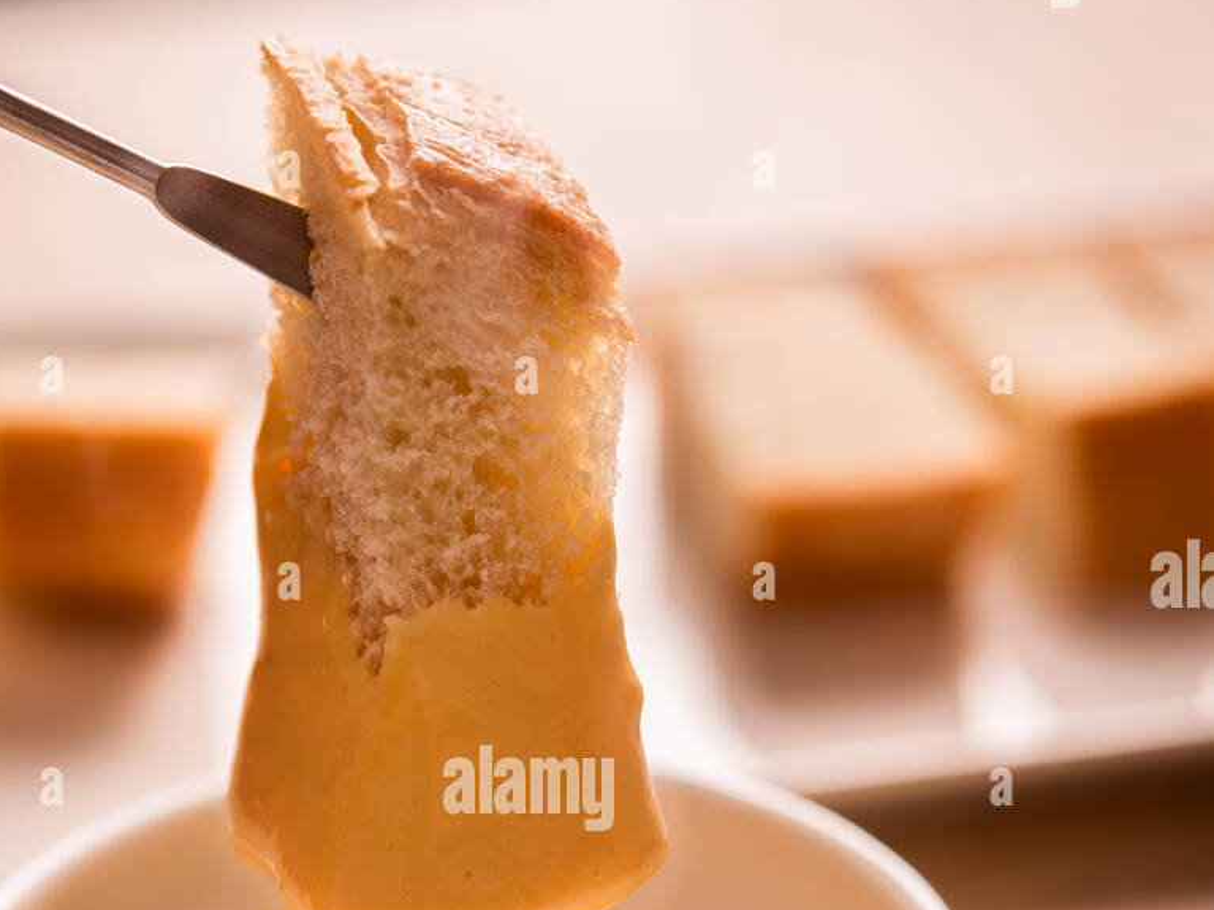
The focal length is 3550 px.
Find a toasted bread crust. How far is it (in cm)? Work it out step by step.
Pixel: (429, 147)
Endpoints: (266, 68), (610, 241)
Size in pixels = √((610 − 266)² + (241 − 68)²) = 385 px
Physical size ≈ 3.0 cm
Depth = focal length × physical size ÷ size in pixels = 3550 × 3.0 ÷ 385 = 27.7 cm
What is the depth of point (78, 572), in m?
0.47
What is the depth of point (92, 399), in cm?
48.7
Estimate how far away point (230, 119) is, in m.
0.56
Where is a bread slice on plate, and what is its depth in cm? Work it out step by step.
Pixel: (819, 439)
Endpoints: (665, 310), (955, 553)
Size in pixels = √((955 − 665)² + (553 − 310)²) = 378 px
Physical size ≈ 5.2 cm
Depth = focal length × physical size ÷ size in pixels = 3550 × 5.2 ÷ 378 = 48.8 cm
